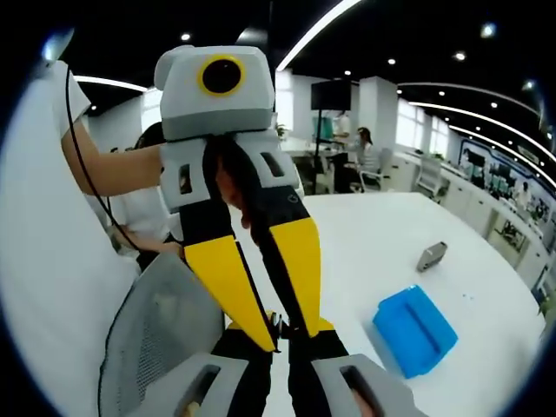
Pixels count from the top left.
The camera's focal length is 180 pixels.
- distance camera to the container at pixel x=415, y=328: 25.0 centimetres.
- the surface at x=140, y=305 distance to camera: 18.2 centimetres.
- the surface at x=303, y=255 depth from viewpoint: 7.4 centimetres.
